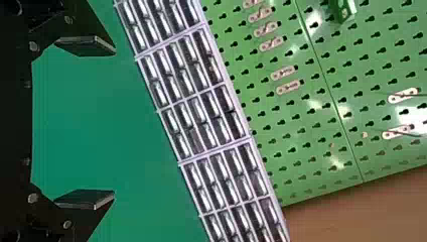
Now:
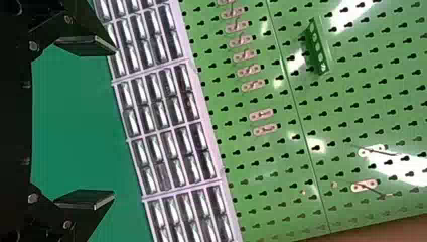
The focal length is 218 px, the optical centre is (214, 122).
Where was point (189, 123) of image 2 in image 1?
[214, 87]
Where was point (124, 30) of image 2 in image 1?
[139, 5]
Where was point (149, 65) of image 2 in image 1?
[168, 35]
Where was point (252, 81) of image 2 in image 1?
[270, 40]
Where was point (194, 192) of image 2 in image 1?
[226, 151]
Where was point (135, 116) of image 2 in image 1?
[161, 87]
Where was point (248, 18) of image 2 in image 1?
out of view
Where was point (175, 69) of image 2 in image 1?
[193, 35]
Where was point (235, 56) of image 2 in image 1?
[250, 17]
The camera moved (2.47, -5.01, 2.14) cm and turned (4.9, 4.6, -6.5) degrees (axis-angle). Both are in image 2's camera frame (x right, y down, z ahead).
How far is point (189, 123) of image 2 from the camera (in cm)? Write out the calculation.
Match in image 1: (214, 87)
Lens distortion: small
Corrected for the turn = (214, 87) rotated by (-4.9, -4.6, 6.5) degrees = (199, 105)
Parallax in y = 105 - 123 = -18 px
Pixels from centre = 105 - 122 = -17 px
Depth = (focal length × move down - pixels from centre × move ahead) / parallax = (218 × (-5.01) - (-17) × 2.14) / (-18) = (-1092.18 - (-36.38)) / (-18) = -1055.8 / (-18) = 58.7 cm
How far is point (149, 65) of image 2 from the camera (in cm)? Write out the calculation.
Match in image 1: (168, 35)
Lens distortion: small
Corrected for the turn = (168, 35) rotated by (-4.9, -4.6, 6.5) degrees = (160, 49)
Parallax in y = 49 - 65 = -16 px
Pixels from centre = 49 - 122 = -73 px
Depth = (focal length × move down - pixels from centre × move ahead) / parallax = (218 × (-5.01) - (-73) × 2.14) / (-16) = (-1092.18 - (-156.22)) / (-16) = -935.96 / (-16) = 58.5 cm
